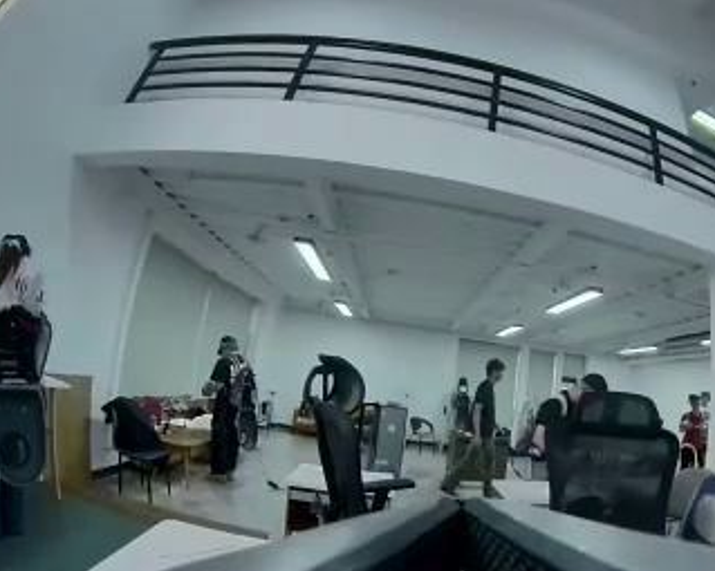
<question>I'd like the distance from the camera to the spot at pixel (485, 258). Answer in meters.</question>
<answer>3.45</answer>
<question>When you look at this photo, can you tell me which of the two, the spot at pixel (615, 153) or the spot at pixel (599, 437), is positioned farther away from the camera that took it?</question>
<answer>spot at pixel (615, 153)</answer>
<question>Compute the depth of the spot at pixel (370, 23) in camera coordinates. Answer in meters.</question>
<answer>2.71</answer>
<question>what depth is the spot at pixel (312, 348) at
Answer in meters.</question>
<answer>5.42</answer>
